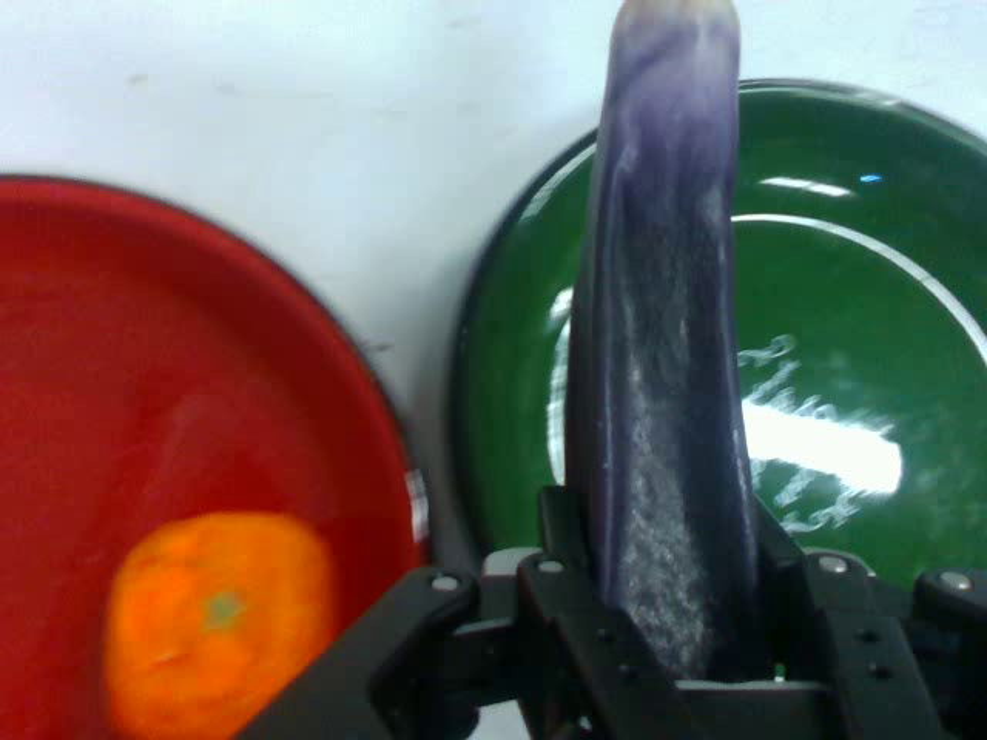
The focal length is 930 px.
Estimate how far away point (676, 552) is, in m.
0.15
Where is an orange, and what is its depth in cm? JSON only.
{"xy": [221, 602], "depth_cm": 22.6}
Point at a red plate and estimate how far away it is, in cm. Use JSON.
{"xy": [179, 381], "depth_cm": 28.8}
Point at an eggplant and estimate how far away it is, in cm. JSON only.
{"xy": [656, 447], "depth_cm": 15.8}
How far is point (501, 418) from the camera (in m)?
0.28
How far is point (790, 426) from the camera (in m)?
0.31
